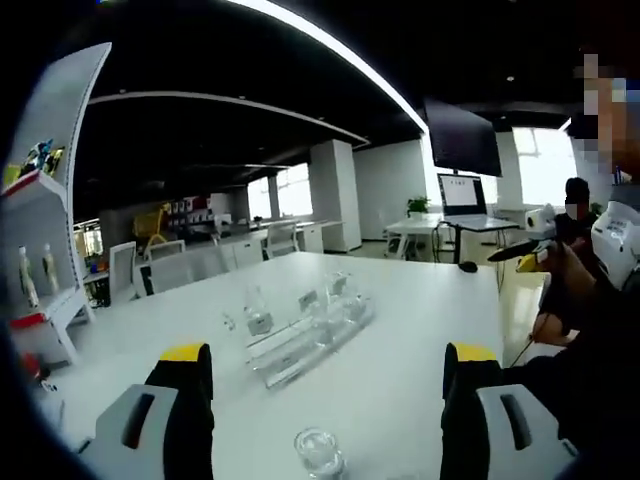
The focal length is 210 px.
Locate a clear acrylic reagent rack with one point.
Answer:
[304,331]

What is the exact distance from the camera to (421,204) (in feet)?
9.177

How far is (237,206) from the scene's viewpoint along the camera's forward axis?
5.976 metres

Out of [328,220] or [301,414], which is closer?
[301,414]

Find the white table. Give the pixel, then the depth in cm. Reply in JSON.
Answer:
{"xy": [401, 370], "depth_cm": 30.9}

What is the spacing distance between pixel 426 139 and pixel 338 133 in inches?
83.69

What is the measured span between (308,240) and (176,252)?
203.1cm

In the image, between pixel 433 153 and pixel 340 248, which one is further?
pixel 340 248

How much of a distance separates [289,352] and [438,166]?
900 millimetres

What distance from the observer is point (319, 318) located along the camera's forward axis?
0.414m

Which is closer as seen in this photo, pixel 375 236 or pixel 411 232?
pixel 411 232

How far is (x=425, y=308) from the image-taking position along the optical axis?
1.691ft

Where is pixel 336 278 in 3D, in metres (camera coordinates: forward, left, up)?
(0.511, -0.024, -0.085)

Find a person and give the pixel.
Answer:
(585, 331)

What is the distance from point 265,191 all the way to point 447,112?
18.922 ft

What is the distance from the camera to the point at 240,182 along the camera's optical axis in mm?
5983

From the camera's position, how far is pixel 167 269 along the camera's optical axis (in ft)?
2.843

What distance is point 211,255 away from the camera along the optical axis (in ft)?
3.539

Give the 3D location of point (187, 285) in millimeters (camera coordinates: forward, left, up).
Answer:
(889, 702, -211)

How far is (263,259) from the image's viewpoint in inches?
108.32
